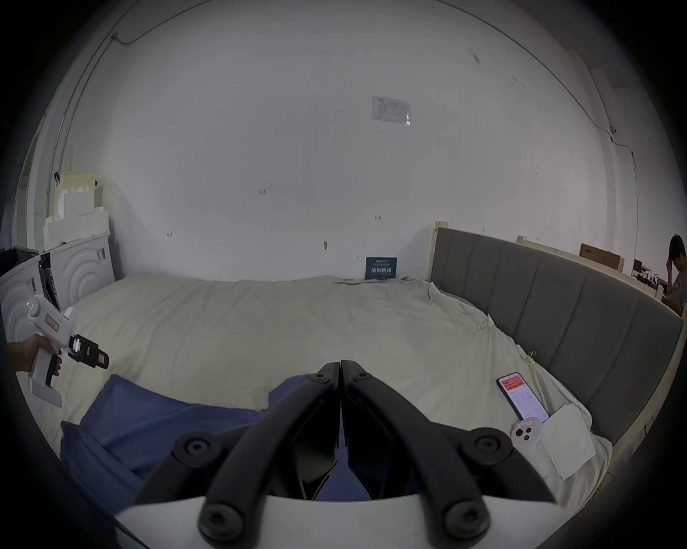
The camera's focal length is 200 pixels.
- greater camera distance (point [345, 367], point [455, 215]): Point [455, 215].
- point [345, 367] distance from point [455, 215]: 124.0 cm.
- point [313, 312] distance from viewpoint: 68.9 cm.
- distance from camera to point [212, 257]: 100.4 cm.
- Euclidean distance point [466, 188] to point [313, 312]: 111.7 cm.
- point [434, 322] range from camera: 60.5 cm.
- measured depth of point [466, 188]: 101.9 cm.
